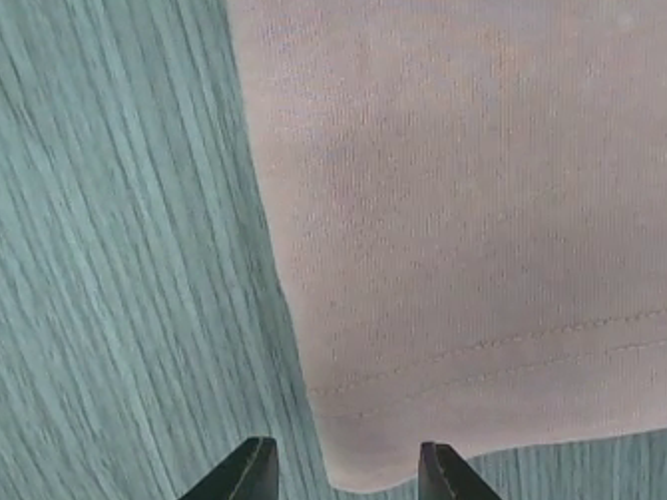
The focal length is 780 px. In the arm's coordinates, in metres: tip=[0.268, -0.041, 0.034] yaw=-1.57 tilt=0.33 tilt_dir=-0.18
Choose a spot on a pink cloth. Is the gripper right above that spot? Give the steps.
Pink cloth: pixel (622, 160)
Going straight down, the gripper lands at: (338, 394)
Error right in the picture ~ 0.052 m
Error up in the picture ~ 0.052 m
Picture right, in the arm's axes = (cos(yaw), sin(yaw)) = (cos(-1.57), sin(-1.57)) = (0.001, -1.000)
Picture up, in the arm's axes = (-sin(yaw), cos(yaw)) = (1.000, 0.001)
Move = error right * picture right + error up * picture up = 0.052 * (0.001, -1.000) + 0.052 * (1.000, 0.001) = (0.052, -0.052) m
Target = tip + move = (0.268, -0.041) + (0.052, -0.052) = (0.320, -0.093) m
Distance to move = sqrt(0.052**2 + (-0.052)**2) = 0.074 m
Lined up (within 0.02 m)? 0.074 >= 0.02, so no
